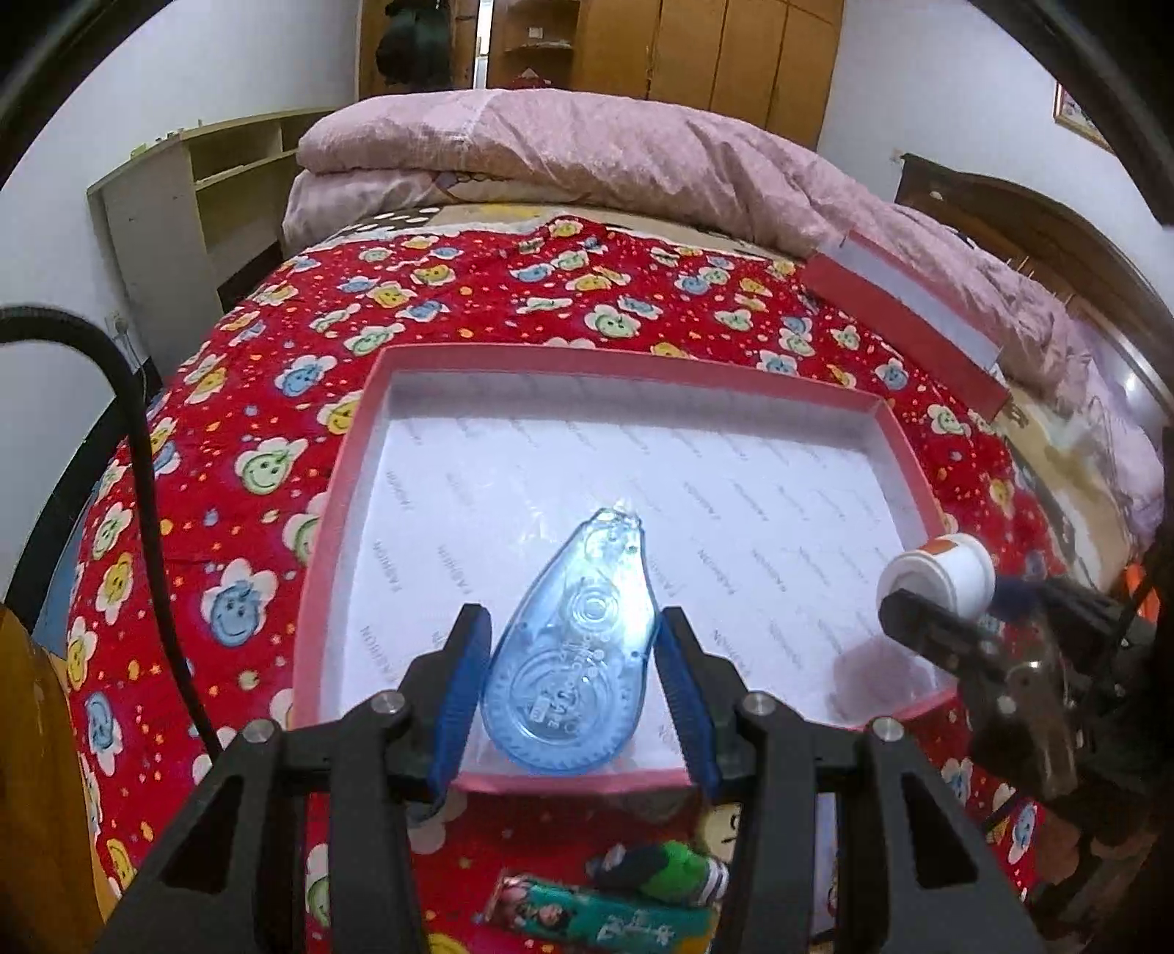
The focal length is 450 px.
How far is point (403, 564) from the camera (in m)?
0.167
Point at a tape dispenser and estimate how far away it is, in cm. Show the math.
Location: (569, 652)
Edges: (507, 624), (650, 660)
Span in the image = √((650 − 507)² + (660 − 624)²) = 147 px
Real span ≈ 4.0 cm
Depth = focal length × real span / span in the image = 450 × 4.0 / 147 = 12.2 cm
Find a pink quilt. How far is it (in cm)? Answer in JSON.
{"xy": [557, 139], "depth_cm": 53.4}
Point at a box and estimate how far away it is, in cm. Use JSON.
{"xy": [344, 478], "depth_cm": 15.5}
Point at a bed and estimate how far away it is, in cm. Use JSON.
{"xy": [513, 309], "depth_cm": 30.0}
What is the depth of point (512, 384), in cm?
20.9
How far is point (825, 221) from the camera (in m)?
0.569
